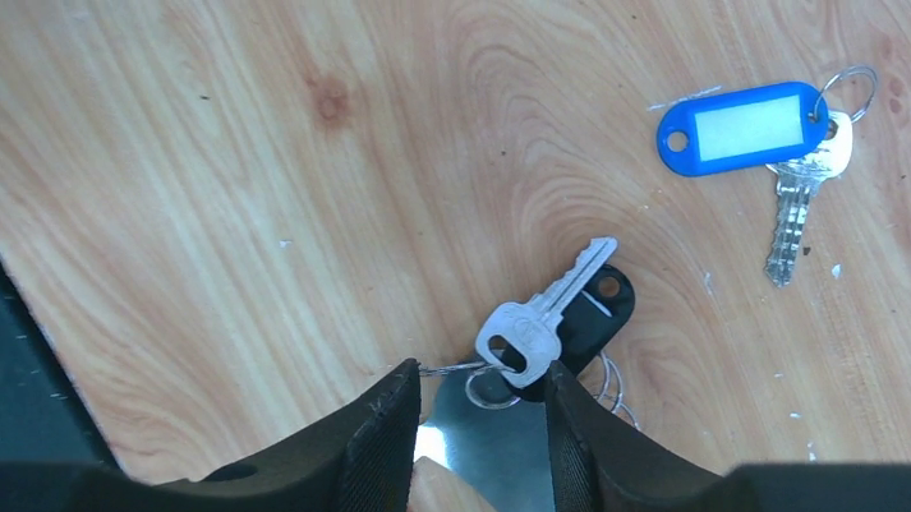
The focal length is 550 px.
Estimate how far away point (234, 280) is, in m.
0.170
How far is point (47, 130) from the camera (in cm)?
16.4
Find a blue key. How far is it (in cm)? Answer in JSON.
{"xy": [750, 127], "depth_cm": 15.8}
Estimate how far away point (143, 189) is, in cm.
16.6
